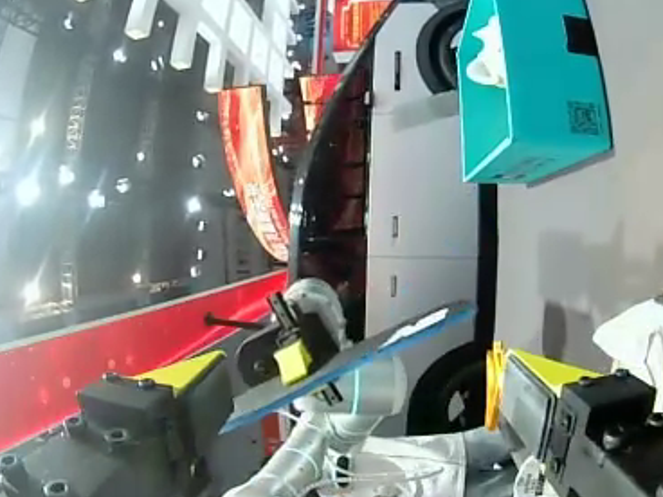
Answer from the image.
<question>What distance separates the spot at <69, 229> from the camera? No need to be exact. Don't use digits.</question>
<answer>four hundred eighty-one centimetres</answer>
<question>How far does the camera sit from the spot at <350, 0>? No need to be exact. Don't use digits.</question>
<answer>six hundred sixty-six centimetres</answer>
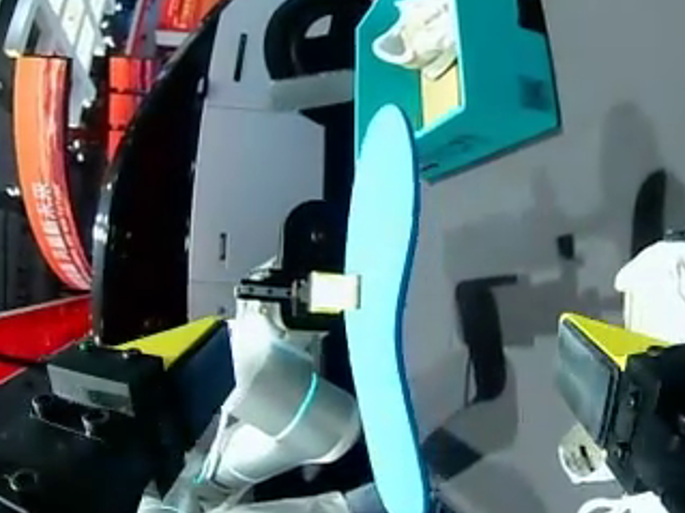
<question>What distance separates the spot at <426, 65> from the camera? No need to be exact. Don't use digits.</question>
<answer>seventy-two centimetres</answer>
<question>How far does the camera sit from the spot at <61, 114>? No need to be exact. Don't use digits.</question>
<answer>five hundred eighty-two centimetres</answer>
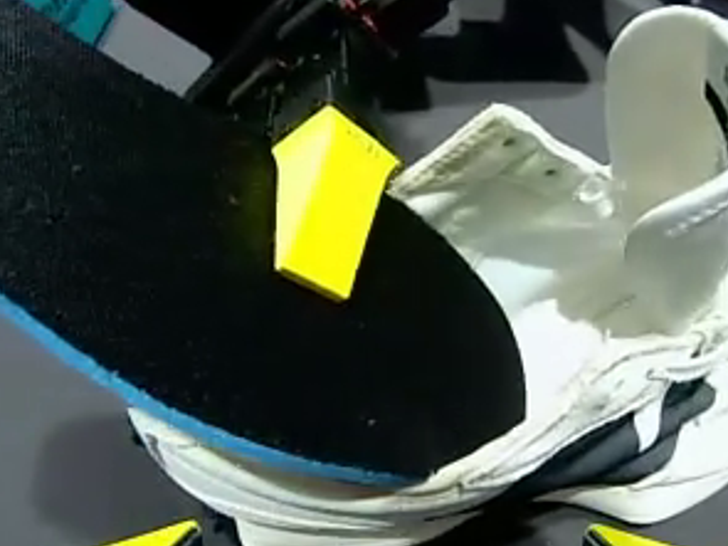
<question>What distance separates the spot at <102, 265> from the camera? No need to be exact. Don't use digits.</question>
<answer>eight centimetres</answer>
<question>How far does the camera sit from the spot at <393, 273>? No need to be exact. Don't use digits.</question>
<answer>fourteen centimetres</answer>
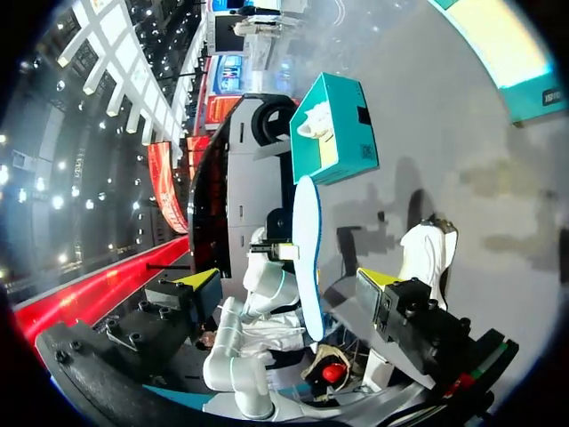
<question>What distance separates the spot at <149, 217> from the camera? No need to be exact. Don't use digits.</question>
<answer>five hundred ninety-three centimetres</answer>
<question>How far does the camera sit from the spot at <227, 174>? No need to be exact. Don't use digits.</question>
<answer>two hundred fifty-six centimetres</answer>
